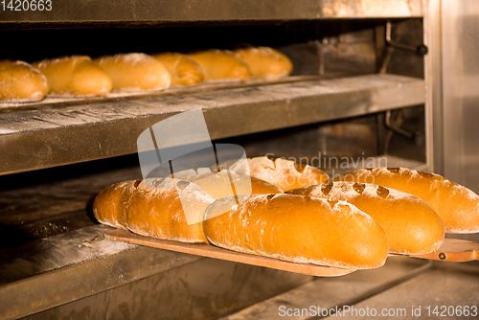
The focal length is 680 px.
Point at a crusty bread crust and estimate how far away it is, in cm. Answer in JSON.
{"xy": [388, 212], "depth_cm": 108.2}
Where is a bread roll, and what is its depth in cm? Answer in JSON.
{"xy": [297, 230], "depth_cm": 104.3}
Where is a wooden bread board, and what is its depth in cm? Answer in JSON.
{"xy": [227, 255], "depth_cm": 110.2}
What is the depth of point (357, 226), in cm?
100.2
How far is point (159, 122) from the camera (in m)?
1.251
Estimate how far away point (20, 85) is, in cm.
130.6
